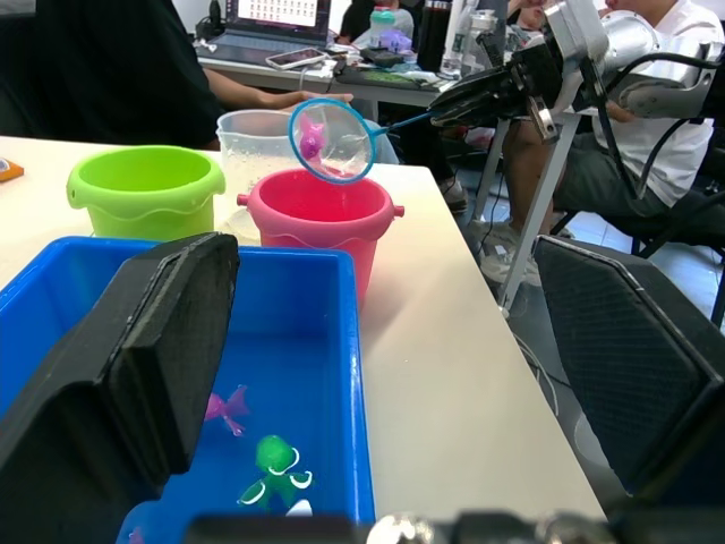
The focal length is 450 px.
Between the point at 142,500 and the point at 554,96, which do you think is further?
the point at 554,96

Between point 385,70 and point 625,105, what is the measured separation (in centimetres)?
95.4

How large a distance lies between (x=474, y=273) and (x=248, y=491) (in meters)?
0.306

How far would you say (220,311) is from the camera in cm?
8.6

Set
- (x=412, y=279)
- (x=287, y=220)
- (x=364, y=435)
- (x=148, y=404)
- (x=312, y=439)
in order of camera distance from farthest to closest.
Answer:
(x=412, y=279) → (x=287, y=220) → (x=312, y=439) → (x=364, y=435) → (x=148, y=404)

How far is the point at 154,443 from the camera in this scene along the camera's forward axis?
0.209ft

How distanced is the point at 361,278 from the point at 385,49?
4.076 feet

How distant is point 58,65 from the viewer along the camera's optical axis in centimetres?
84.4

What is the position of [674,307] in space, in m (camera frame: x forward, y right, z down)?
(0.063, 0.046, 0.005)

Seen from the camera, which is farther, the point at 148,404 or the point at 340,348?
the point at 340,348

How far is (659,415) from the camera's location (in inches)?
2.42

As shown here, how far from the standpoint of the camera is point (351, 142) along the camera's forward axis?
0.366m

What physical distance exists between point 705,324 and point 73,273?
1.074 feet

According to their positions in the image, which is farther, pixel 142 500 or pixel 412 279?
pixel 412 279

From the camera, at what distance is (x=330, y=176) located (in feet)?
1.207

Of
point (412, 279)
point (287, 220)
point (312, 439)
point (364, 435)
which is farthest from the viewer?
point (412, 279)

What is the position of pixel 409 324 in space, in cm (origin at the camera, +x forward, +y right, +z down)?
(37.4, 4.3, 4.2)

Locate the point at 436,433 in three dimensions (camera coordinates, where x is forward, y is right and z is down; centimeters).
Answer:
(27.9, 5.0, 10.0)

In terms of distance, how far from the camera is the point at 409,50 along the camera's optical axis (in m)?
1.409

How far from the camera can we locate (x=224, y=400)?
0.866 feet

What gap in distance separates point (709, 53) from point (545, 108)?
13.1cm

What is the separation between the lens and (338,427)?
19.9 centimetres

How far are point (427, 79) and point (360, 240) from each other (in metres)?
1.036
